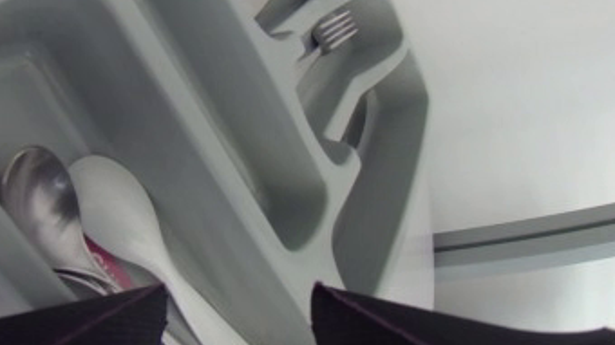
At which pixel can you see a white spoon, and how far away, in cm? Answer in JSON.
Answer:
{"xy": [125, 217], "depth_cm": 12.4}

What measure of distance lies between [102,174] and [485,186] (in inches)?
28.53

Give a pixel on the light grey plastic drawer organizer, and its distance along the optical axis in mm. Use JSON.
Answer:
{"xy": [387, 154], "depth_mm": 316}

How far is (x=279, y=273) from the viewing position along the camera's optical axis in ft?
0.469

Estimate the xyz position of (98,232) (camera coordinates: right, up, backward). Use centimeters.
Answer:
(-6.5, -1.9, -11.6)

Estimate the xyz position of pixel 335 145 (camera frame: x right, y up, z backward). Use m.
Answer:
(0.015, 0.014, -0.212)

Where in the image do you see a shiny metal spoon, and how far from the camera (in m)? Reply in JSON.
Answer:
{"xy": [46, 197], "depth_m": 0.095}

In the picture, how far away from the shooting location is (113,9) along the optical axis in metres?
0.100

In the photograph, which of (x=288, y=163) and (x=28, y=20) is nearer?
(x=28, y=20)

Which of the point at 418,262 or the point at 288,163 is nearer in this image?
the point at 288,163

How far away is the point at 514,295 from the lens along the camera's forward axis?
827mm

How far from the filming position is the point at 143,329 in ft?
0.323

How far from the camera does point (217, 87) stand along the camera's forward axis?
6.32 inches

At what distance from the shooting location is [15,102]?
104mm

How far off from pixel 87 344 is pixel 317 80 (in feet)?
0.830

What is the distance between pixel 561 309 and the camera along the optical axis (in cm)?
80.4

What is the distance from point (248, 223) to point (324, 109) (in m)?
0.144

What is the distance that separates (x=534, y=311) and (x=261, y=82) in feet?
3.120

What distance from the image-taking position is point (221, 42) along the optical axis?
15.0cm
